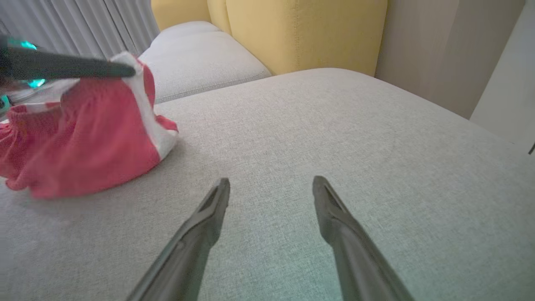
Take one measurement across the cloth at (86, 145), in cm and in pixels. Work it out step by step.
Physical span ≈ 9.8 cm
Endpoints: (58, 90), (108, 188)
Apparent span = √((108 - 58)² + (188 - 90)²) = 110 px
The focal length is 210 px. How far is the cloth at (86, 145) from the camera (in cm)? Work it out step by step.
Distance = focal length × physical span / apparent span = 210 × 9.8 / 110 = 18.7 cm
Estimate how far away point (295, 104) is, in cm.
31.7
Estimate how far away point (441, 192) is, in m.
0.18
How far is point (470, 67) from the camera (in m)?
0.54
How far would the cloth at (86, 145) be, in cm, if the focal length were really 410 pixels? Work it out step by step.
Distance = focal length × physical span / apparent span = 410 × 9.8 / 110 = 36.5 cm
